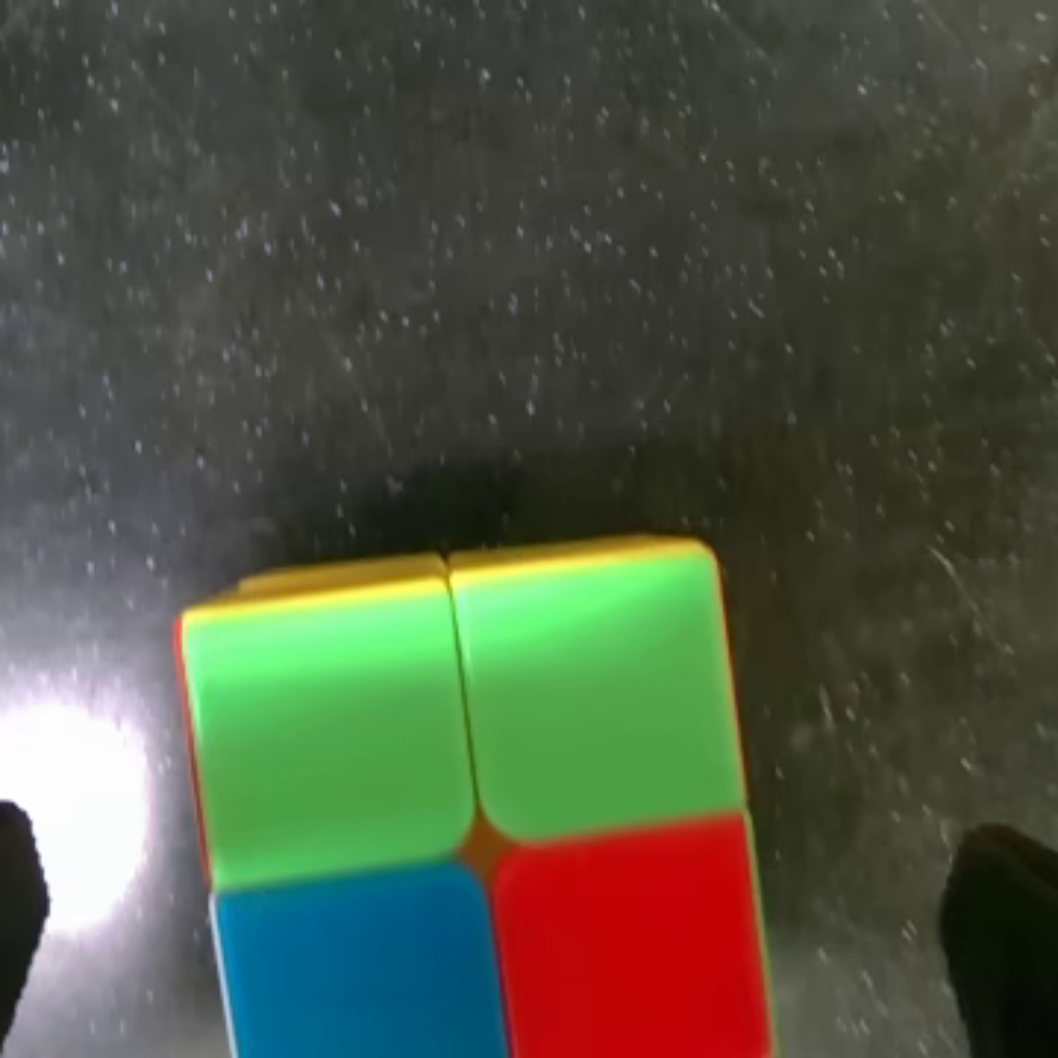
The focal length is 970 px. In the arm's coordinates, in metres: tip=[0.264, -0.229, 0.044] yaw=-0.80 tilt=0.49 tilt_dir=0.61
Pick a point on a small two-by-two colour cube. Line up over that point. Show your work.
Small two-by-two colour cube: at (471, 794)
Where the gripper would land: (494, 819)
Gap right in the image: about -0.003 m
Gap up in the image: about 0.003 m
Image right, in the arm's axes = (cos(yaw), sin(yaw)) = (cos(-0.80), sin(-0.80)) = (0.697, -0.717)
Image up, in the arm's axes = (-sin(yaw), cos(yaw)) = (0.717, 0.697)
Move = gap right * image right + gap up * image up = -0.003 * (0.697, -0.717) + 0.003 * (0.717, 0.697) = (0.000, 0.004) m
Goal = tip + move = (0.264, -0.229) + (0.000, 0.004) = (0.264, -0.225) m
Length of the move = sqrt(0.000^2 + 0.004^2) = 0.004 m
Lined up before moving (within 0.02 m)? 0.004 < 0.02, so yes
